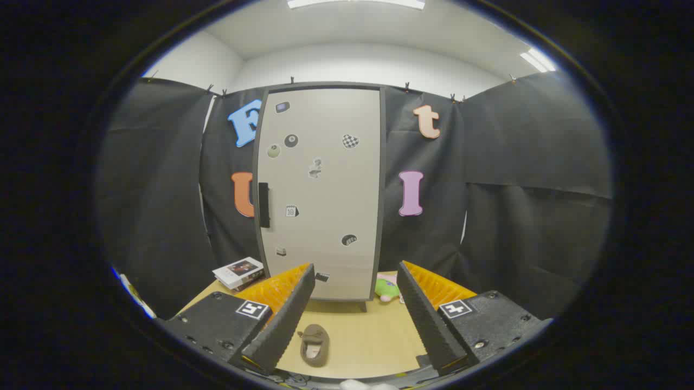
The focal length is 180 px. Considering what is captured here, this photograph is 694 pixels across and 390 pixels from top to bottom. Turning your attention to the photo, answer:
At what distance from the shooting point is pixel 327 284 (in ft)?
1.708

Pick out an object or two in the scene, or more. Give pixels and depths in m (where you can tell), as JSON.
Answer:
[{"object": "single brown slipper-like shoe", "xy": [314, 345]}, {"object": "dark vertical handle", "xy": [264, 205], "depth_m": 0.476}, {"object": "smooth light grey door", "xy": [331, 227], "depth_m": 0.499}, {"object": "shoe cabinet", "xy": [322, 189], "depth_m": 0.481}]

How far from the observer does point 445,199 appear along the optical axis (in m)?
1.120

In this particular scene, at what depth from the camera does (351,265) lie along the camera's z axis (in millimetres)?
516

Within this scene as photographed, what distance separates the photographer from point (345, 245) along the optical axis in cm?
50.8

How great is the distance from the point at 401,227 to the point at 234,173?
1.260 meters

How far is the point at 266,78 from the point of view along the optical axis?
972 millimetres

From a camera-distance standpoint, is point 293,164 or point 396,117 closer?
point 293,164

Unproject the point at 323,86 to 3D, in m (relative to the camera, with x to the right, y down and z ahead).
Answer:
(-0.089, -0.394, 0.432)

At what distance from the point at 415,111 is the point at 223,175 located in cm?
148.4

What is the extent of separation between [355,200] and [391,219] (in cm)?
75.5

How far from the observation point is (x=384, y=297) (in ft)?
2.129

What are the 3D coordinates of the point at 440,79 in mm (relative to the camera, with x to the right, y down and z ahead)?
(786, -1205, 1030)

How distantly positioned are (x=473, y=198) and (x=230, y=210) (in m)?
1.674

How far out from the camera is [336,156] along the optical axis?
46.9 centimetres

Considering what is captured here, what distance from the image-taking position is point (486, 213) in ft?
2.800

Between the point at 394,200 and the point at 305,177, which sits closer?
the point at 305,177
